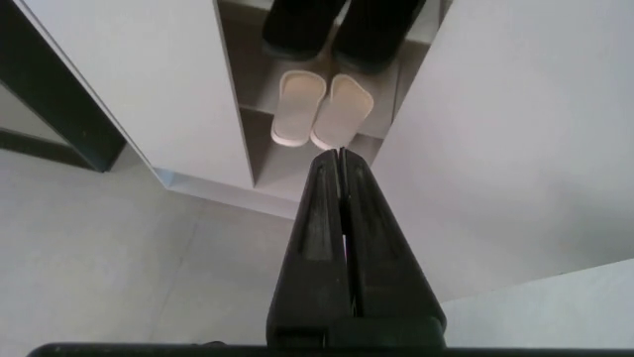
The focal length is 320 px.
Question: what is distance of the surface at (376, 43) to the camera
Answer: 40.5cm

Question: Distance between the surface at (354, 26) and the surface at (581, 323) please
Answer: 99.6cm

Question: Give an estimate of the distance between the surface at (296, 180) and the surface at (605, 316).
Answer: 91.8cm

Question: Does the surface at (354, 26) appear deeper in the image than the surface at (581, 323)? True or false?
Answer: false

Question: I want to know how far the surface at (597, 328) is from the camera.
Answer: 85.6cm

